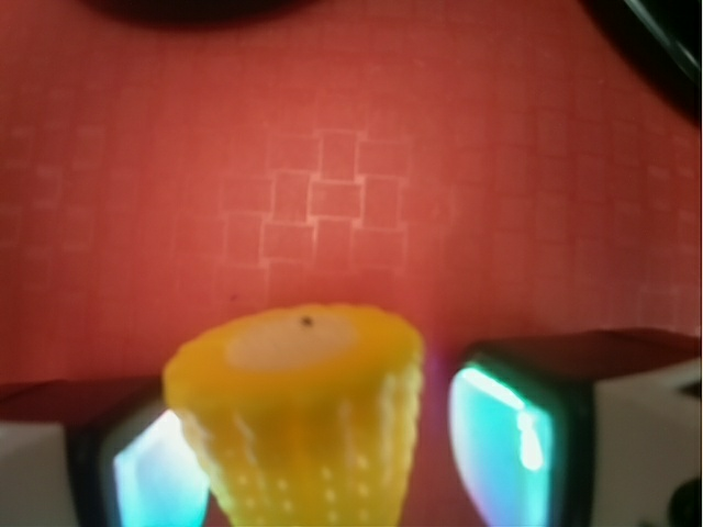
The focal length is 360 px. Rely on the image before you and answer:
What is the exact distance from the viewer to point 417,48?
0.068 metres

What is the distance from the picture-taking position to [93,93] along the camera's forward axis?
0.066 m

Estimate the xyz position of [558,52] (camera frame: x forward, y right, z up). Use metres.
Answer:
(0.068, 0.045, 0.044)

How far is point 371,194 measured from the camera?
0.217ft

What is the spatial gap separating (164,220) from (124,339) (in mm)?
23

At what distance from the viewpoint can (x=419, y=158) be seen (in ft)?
0.219

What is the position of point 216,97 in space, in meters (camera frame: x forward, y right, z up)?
(0.066, -0.022, 0.032)

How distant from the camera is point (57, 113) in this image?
0.065m

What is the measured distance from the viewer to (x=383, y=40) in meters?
0.067

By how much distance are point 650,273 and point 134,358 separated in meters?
0.100

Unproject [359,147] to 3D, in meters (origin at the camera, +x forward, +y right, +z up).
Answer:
(0.066, 0.005, 0.022)

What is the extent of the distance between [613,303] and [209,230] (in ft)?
0.255

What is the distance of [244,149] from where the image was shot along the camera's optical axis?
0.066m

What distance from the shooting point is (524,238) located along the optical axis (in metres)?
0.067

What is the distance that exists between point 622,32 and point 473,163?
4.8cm

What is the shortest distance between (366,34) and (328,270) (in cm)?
4.6

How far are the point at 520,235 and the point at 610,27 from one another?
0.051 m

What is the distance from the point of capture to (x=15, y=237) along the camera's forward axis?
0.211 ft
